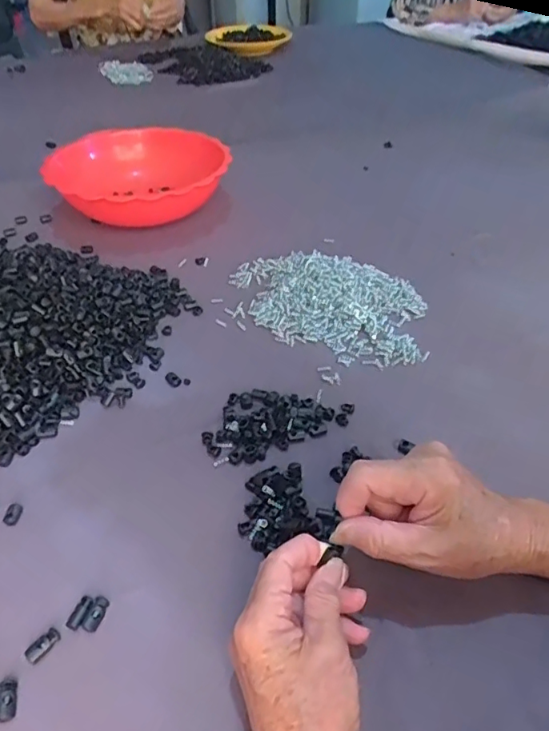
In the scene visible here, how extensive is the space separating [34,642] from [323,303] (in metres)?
0.396

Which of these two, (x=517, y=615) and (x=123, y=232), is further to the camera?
(x=123, y=232)

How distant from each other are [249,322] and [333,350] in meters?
0.099

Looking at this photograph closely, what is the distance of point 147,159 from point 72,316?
1.162 ft

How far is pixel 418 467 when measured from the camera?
31.9cm

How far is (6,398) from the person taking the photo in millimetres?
466

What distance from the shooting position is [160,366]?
0.529 meters

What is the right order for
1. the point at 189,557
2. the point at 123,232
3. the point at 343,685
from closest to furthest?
the point at 343,685
the point at 189,557
the point at 123,232

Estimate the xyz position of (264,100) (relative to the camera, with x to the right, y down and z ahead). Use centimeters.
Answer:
(-2.4, -64.5, 130.2)

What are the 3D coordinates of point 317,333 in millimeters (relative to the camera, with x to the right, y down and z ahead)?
(45, -33, 559)

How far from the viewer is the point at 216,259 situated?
682mm

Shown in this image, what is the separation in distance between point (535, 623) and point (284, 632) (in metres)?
0.177

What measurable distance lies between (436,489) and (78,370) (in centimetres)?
34.3

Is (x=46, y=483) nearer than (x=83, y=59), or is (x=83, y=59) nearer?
(x=46, y=483)

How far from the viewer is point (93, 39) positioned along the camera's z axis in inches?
60.96

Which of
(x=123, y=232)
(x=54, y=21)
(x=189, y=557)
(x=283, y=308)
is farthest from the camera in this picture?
(x=54, y=21)

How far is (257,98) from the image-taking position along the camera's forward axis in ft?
4.293

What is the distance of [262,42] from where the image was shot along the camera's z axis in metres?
1.434

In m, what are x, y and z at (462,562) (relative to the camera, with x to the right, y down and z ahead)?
(0.111, 0.117, 0.316)

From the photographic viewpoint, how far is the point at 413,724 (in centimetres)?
30.2

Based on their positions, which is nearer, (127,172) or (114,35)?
(127,172)

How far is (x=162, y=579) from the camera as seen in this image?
1.236 ft

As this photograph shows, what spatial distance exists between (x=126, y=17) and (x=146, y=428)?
4.340ft
